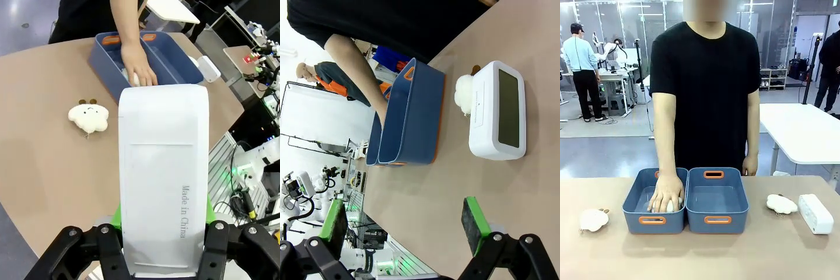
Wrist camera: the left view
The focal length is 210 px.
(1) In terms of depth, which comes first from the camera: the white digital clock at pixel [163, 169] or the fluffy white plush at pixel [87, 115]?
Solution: white digital clock
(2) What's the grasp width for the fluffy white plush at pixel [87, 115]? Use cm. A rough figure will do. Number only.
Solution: 9
